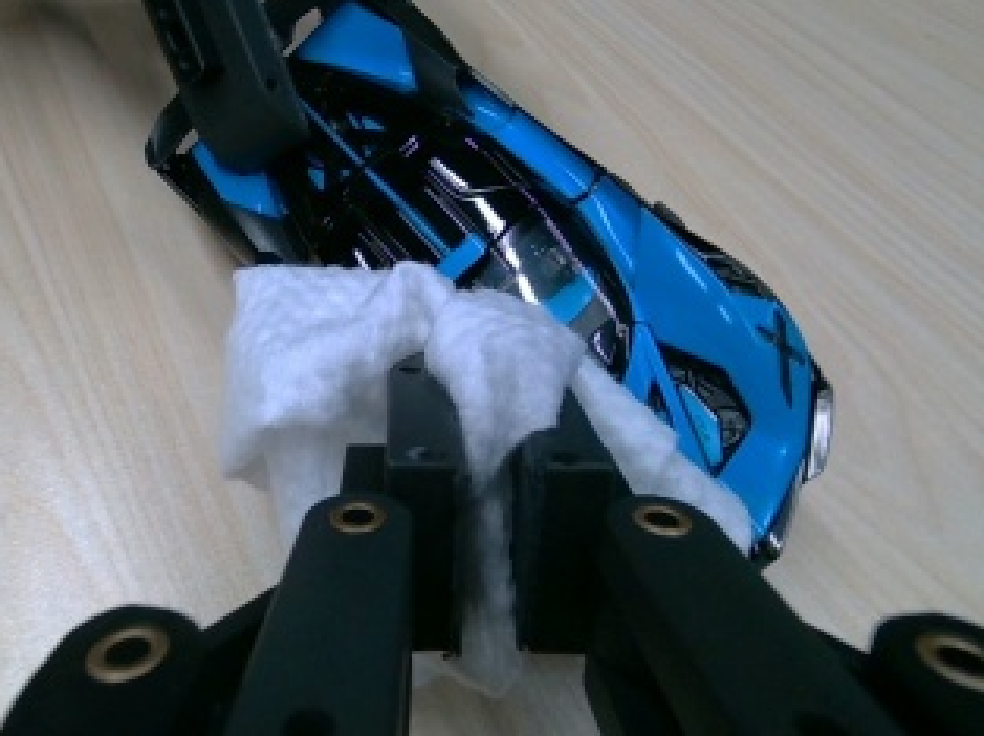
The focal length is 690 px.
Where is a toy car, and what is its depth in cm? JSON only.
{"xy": [341, 146], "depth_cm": 15.0}
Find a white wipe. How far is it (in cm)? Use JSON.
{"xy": [331, 325], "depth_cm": 8.3}
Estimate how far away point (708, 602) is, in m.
0.053
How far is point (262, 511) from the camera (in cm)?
13.3
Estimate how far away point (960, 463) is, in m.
0.150
